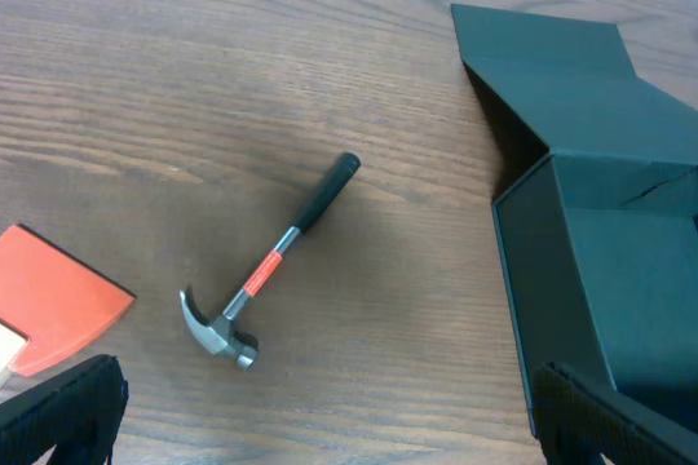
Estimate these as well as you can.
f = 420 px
Right or left: which direction should I push the orange scraper to close its gap with the photo's centre line?
=> right
Which of left or right would make the claim 'the orange scraper isn't on the gripper's ___' the truth, judging by the camera view?
=> right
